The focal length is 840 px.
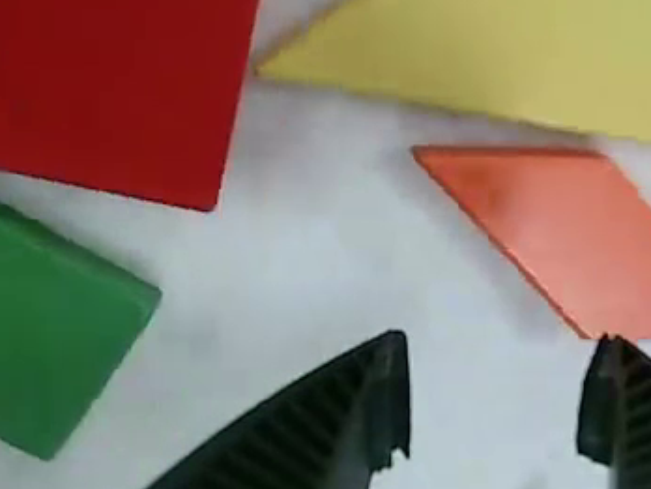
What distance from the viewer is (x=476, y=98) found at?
14.2cm

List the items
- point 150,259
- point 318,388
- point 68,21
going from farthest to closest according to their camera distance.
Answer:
point 150,259
point 68,21
point 318,388

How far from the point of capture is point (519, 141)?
0.152 metres

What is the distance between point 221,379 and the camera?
0.544ft

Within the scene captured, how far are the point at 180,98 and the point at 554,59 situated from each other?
0.205ft

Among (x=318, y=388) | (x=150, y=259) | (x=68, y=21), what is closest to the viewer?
(x=318, y=388)

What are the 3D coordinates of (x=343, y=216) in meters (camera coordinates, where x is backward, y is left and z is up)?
(-0.155, -0.003, 0.005)

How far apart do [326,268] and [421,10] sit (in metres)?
0.051

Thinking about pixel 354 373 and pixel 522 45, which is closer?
pixel 354 373

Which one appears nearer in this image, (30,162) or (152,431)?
(30,162)

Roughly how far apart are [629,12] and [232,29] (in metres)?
0.066

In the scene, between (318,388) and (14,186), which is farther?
(14,186)

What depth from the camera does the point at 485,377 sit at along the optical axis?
17.0 centimetres

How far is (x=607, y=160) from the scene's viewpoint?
15.1 cm

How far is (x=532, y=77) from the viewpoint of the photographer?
141mm

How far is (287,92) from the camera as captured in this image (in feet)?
0.481

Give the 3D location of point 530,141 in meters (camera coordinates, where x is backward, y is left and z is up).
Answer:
(-0.153, -0.038, 0.019)

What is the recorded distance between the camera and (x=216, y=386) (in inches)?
6.55

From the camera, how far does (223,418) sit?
0.555ft

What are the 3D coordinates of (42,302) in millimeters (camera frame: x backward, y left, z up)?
(-150, 47, -10)

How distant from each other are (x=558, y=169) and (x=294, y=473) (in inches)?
3.13

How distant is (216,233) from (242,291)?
1.2cm

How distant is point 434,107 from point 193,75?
4.2 cm
